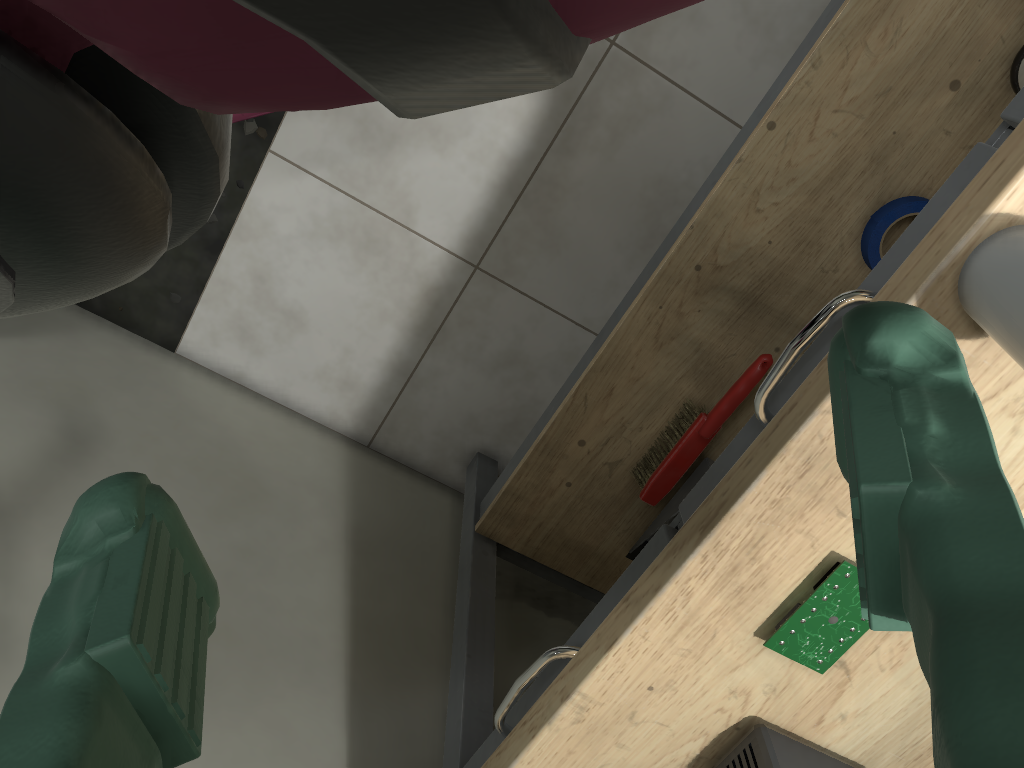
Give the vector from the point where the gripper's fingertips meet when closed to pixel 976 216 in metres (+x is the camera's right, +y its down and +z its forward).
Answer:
(0.275, -0.112, 0.365)

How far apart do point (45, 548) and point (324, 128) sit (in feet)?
2.309

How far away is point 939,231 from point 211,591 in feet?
1.688

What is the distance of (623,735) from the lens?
0.684m

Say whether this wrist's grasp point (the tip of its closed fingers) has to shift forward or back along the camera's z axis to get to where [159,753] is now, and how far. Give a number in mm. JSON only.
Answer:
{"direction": "back", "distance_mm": 27}

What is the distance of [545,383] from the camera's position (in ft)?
4.894

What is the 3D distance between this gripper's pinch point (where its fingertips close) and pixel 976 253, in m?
0.465

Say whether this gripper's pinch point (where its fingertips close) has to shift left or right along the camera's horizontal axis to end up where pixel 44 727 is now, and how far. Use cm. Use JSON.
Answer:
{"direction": "left", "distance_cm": 4.9}

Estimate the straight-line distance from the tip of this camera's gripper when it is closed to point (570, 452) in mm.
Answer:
1141

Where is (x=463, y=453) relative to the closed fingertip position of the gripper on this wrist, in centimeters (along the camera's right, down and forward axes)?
(-8.7, 11.4, 142.0)

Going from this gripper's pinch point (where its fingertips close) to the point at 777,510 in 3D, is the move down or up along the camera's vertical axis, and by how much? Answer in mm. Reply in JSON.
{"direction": "down", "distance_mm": 74}

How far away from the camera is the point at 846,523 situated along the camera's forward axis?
0.592 metres

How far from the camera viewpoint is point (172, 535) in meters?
0.130

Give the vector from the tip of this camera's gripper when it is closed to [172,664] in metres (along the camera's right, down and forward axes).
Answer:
(-0.043, 0.024, -0.023)

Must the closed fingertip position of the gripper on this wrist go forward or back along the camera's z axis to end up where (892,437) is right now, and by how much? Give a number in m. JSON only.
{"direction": "back", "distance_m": 0.037}

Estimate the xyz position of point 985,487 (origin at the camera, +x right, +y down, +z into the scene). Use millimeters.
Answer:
(50, 11, 89)

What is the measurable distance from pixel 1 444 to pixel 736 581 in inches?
37.50

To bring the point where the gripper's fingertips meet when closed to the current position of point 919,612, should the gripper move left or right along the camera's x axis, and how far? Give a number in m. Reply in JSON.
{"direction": "right", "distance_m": 0.043}

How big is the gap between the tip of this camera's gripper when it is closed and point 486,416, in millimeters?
1387

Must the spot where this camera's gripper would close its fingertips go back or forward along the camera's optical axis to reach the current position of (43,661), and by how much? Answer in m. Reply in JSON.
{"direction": "back", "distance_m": 0.030}
